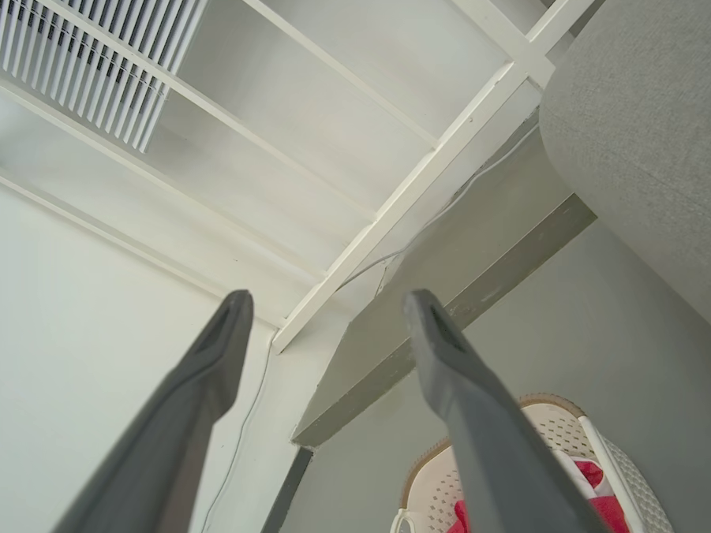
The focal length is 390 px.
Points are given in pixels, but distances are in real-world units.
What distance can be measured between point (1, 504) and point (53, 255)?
0.556 m

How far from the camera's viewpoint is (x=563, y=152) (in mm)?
400

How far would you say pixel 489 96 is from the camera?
71.1 centimetres

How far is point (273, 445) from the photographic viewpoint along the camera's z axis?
3.343 feet

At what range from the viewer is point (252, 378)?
99.7 cm

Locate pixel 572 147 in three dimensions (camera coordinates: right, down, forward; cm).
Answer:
(20.2, -11.1, 37.2)

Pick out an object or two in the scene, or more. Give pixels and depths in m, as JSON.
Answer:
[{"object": "basket", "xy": [549, 420], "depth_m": 0.467}]

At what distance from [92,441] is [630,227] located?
105.4cm

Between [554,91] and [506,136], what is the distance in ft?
1.829

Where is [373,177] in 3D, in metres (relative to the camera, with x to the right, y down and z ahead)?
(0.053, -0.242, 1.042)

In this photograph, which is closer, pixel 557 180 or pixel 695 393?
pixel 695 393

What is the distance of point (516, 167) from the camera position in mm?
842

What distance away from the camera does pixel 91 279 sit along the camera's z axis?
852mm

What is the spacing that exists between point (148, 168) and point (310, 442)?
803 millimetres

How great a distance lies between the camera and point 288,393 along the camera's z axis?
41.23 inches

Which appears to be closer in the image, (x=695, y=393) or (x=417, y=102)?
(x=695, y=393)

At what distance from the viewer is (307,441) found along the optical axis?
3.412 ft
